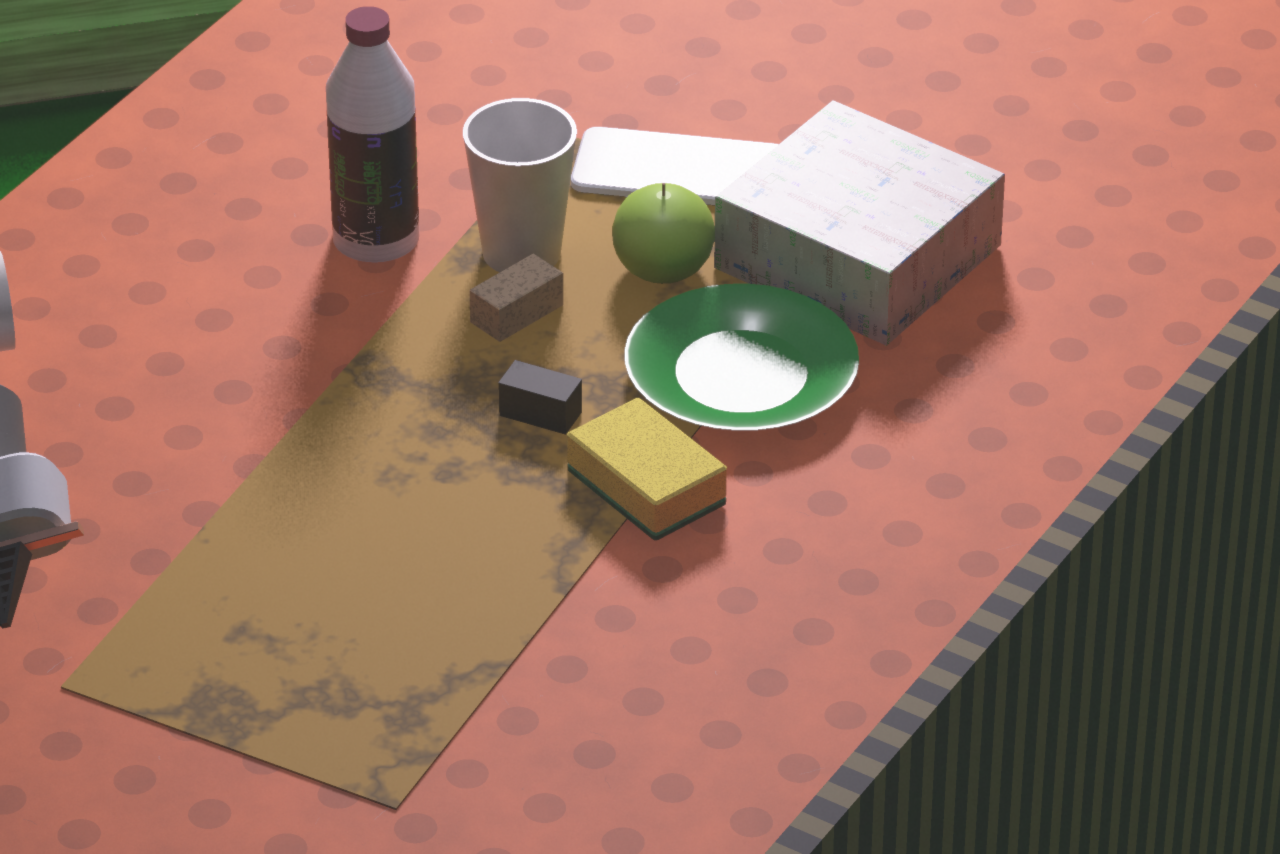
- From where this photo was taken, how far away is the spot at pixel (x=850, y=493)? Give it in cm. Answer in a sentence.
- Measured from the camera, the spot at pixel (x=850, y=493) is 338 cm away.
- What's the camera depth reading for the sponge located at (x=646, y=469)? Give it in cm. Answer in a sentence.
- The depth at the sponge located at (x=646, y=469) is 335 cm.
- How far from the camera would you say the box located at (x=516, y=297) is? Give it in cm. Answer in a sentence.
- Looking through the camera, the box located at (x=516, y=297) is about 349 cm away.
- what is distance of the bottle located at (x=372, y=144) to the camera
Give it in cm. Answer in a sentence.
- From the lens, the bottle located at (x=372, y=144) is about 351 cm away.
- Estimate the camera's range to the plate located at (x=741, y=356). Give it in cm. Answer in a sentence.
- The range from the camera to the plate located at (x=741, y=356) is 348 cm.
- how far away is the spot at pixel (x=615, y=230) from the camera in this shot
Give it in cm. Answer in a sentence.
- The photo places the spot at pixel (x=615, y=230) at a depth of 353 cm.
